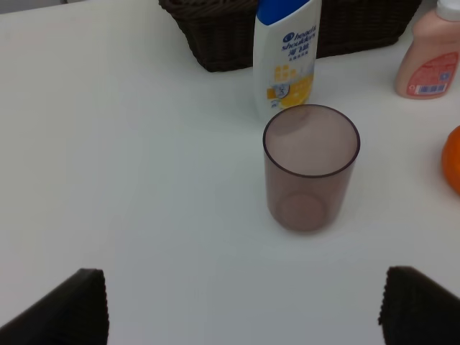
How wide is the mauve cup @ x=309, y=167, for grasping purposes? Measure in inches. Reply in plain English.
The mauve cup @ x=309, y=167 is approximately 2.7 inches in width.
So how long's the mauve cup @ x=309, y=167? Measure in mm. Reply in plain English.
The longest measurement of the mauve cup @ x=309, y=167 is around 110 millimeters.
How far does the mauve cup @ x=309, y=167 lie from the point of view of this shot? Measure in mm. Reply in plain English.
The mauve cup @ x=309, y=167 lies at roughly 368 millimeters from the camera.
